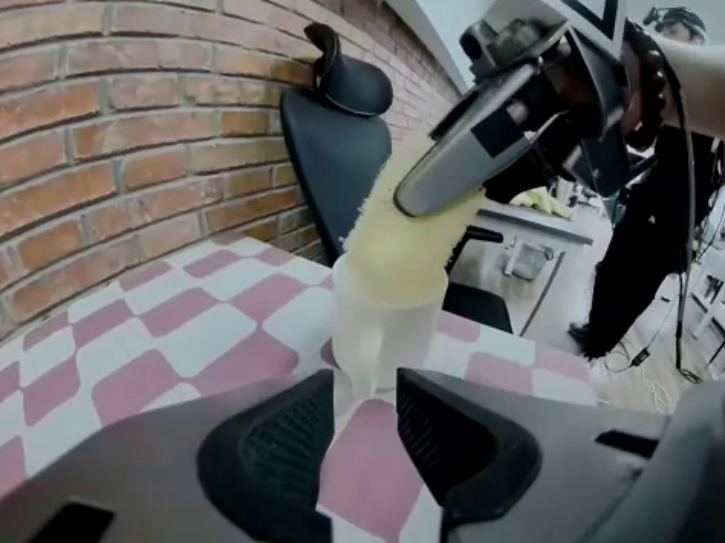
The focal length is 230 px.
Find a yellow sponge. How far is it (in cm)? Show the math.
Location: (398, 254)
Edges: (365, 200), (455, 243)
Size in pixels = √((455 − 365)² + (243 − 200)²) = 100 px
Actual size ≈ 6.5 cm
Distance = focal length × actual size ÷ size in pixels = 230 × 6.5 ÷ 100 = 14.9 cm
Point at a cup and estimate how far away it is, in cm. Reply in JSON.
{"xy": [378, 338], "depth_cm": 14.4}
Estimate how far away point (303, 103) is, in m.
0.332
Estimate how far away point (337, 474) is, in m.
0.117
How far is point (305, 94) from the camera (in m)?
0.342
